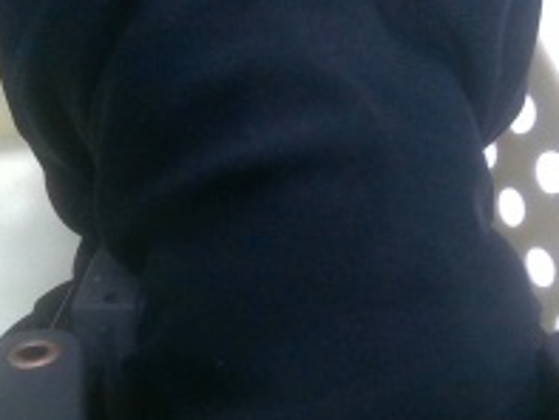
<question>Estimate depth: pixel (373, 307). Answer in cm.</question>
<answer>6.8 centimeters.</answer>
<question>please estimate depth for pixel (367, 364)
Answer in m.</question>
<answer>0.066 meters.</answer>
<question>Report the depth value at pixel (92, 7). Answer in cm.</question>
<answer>7.7 centimeters.</answer>
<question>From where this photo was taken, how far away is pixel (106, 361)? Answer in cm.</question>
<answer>7.7 centimeters.</answer>
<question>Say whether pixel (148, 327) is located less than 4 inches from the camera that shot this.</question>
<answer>Yes.</answer>
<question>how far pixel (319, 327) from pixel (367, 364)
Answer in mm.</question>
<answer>6 millimeters.</answer>
